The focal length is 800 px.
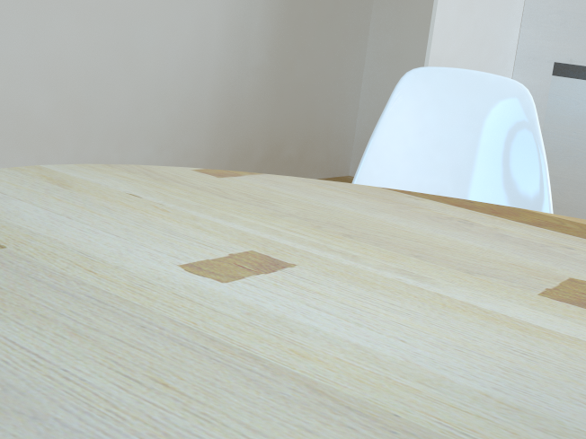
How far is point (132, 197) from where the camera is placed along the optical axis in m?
0.86

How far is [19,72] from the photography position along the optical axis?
3452 millimetres

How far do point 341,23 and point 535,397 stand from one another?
4.90 metres

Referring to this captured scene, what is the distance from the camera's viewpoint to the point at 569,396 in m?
0.47

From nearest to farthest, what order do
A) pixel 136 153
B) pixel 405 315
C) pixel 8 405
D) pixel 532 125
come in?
pixel 8 405, pixel 405 315, pixel 532 125, pixel 136 153

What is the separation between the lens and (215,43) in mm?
4309

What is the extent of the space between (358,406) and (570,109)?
203 centimetres

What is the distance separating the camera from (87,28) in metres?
3.66

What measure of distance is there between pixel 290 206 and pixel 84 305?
15.9 inches

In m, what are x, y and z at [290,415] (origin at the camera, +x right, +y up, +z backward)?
(0.00, -0.10, -0.41)

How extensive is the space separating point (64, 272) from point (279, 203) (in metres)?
0.36

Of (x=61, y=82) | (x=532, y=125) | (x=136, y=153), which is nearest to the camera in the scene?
(x=532, y=125)

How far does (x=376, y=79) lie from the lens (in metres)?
5.44

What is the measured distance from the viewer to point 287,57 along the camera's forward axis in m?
4.81

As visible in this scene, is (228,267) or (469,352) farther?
(228,267)

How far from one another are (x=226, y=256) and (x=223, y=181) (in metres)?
0.33

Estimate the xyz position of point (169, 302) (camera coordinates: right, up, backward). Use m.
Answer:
(-0.08, -0.06, -0.56)

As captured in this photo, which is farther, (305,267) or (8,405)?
(305,267)

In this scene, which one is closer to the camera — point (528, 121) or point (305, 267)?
point (305, 267)

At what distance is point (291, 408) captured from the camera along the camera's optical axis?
0.42 m

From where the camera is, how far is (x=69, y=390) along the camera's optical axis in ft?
1.36

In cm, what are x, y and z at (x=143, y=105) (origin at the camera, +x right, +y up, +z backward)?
(-75, 57, -403)

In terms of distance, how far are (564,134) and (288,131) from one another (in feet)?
9.38
